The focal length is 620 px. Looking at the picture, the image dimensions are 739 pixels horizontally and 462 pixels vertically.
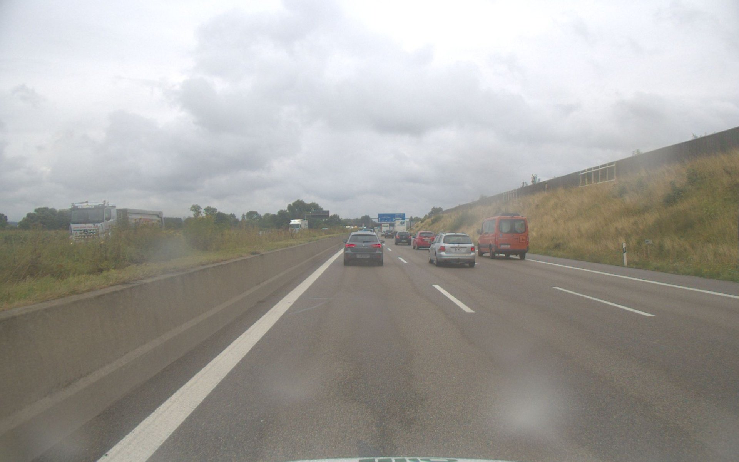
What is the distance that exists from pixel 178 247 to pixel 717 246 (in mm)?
26926

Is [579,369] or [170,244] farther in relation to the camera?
[170,244]

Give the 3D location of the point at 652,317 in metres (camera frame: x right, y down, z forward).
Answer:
(5.06, 1.58, 11.38)

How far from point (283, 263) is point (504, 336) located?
9.64 metres

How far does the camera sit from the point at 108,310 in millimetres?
5524

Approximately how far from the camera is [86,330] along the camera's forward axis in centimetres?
504

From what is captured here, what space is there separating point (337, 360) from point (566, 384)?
8.60 ft

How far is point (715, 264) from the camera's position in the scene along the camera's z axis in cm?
2463

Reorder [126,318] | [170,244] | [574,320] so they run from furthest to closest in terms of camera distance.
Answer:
1. [170,244]
2. [574,320]
3. [126,318]

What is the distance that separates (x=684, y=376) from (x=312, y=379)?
406 centimetres

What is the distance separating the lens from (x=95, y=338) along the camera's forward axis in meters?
5.24

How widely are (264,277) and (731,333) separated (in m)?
9.23

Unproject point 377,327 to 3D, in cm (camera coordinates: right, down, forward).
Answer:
(3, 154, 1000)

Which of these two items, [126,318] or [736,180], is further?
[736,180]

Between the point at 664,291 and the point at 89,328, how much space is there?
15674 millimetres

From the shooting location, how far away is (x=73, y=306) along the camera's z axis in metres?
4.91

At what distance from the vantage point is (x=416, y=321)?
34.8ft

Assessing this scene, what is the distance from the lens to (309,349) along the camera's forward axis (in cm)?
812

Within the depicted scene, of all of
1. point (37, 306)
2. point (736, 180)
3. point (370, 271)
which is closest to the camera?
point (37, 306)

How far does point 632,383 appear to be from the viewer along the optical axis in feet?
21.2

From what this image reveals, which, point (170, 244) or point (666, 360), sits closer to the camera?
point (666, 360)

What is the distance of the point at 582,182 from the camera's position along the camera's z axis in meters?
72.6

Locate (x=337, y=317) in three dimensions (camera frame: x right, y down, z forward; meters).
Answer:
(-0.67, 1.51, 10.86)
